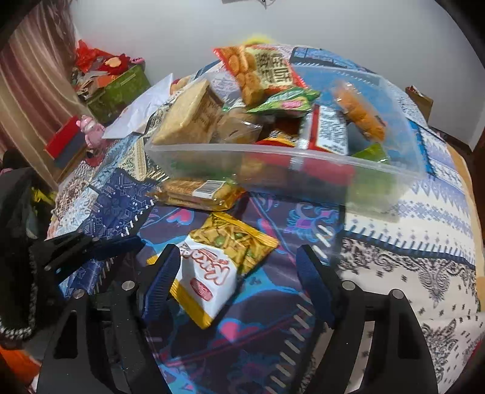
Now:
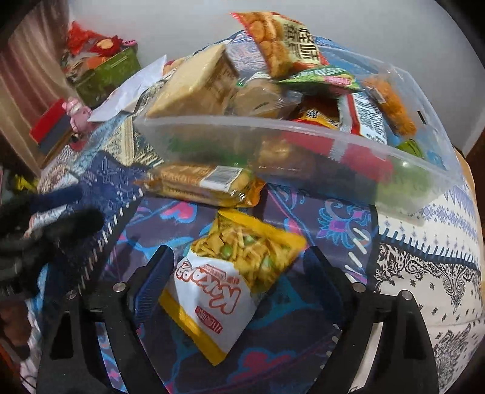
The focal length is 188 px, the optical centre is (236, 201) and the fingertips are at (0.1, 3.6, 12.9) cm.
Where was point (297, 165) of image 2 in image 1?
[269, 176]
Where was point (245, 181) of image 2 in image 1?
[227, 190]
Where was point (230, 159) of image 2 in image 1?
[220, 173]
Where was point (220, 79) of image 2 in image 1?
[205, 112]
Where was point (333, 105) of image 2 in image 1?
[297, 123]
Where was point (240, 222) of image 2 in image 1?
[229, 221]
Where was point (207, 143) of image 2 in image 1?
[198, 163]
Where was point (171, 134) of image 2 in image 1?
[172, 157]
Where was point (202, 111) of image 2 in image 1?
[192, 141]
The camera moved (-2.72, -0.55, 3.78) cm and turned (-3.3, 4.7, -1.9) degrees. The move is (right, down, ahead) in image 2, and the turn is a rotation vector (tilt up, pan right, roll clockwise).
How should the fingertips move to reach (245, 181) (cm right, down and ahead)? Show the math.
Same point in image 1: (227, 190)
Lens distortion: small
With the camera's turn undone = (227, 190) rotated by (3.3, -4.7, 1.9) degrees = (212, 178)
Parallax in x = 212 - 245 = -33 px
Pixels from centre = 212 - 236 = -24 px
Depth = (focal length · move right - pixels from centre · move ahead) / parallax = (188 · (-2.72) - (-24) · 3.78) / (-33) = (-511.36 - (-90.72)) / (-33) = -420.64 / (-33) = 12.7 cm
Right of the camera = (x - centre x) · depth / focal length = (245 - 236) · 12.7 / 188 = 0.6 cm
Down from the camera = (y - centre y) · depth / focal length = (181 - 201) · 12.7 / 188 = -1.4 cm
Offset = (right, down, depth) - fingertips = (0.6, -1.4, 12.7) - (0.1, 3.6, 12.9) = (0.5, -5.0, -0.2) cm
Is that point where the fingertips would close? no
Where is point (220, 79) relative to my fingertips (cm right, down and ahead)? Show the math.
Same point in image 1: (205, 112)
Lens distortion: large, but it mostly cancels out here
With the camera's turn undone = (205, 112) rotated by (3.3, -4.7, 1.9) degrees = (191, 95)
Parallax in x = 191 - 220 = -29 px
Pixels from centre = 191 - 236 = -45 px
Depth = (focal length · move right - pixels from centre · move ahead) / parallax = (188 · (-2.72) - (-45) · 3.78) / (-29) = (-511.36 - (-170.1)) / (-29) = -341.26 / (-29) = 11.8 cm
Right of the camera ≈ -1.2 cm
Down from the camera ≈ -9.0 cm
Offset = (right, down, depth) - fingertips = (-1.2, -9.0, 11.8) - (0.1, 3.6, 12.9) = (-1.3, -12.6, -1.1) cm
Is that point where the fingertips would close? no
